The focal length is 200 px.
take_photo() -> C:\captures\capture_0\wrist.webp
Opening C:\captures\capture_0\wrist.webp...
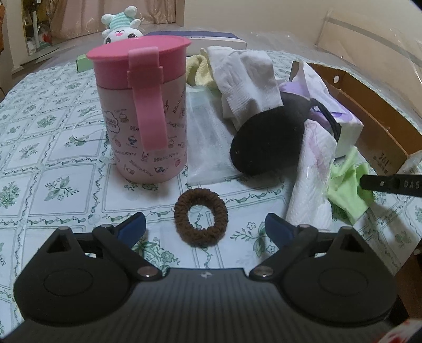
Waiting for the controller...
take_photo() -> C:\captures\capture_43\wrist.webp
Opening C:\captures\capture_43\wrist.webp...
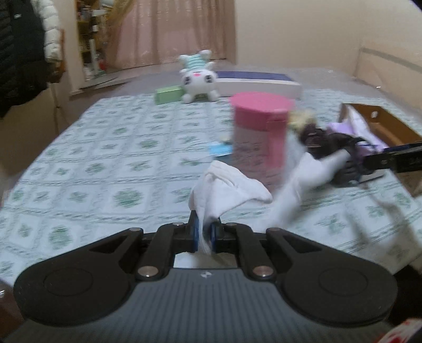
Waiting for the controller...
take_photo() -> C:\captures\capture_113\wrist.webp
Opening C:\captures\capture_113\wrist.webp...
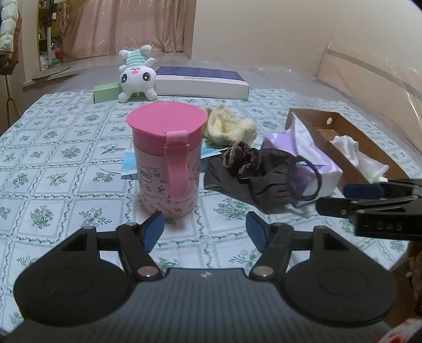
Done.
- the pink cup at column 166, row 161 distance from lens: 19.5 centimeters
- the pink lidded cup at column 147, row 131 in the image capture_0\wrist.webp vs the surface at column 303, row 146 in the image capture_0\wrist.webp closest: The pink lidded cup at column 147, row 131 in the image capture_0\wrist.webp
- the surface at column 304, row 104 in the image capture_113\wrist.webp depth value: 71.8 centimeters
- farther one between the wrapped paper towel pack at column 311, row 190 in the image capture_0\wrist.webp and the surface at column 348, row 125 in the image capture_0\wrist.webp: The surface at column 348, row 125 in the image capture_0\wrist.webp
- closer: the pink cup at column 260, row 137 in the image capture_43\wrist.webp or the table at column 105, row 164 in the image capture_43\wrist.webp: The pink cup
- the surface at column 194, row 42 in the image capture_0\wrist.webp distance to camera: 51.2 centimeters
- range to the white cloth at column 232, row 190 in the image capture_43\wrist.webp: 12.7 centimeters
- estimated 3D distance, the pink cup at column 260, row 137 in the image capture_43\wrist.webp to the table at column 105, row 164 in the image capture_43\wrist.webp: 31.1 centimeters
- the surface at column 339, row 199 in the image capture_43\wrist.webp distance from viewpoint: 26.0 centimeters
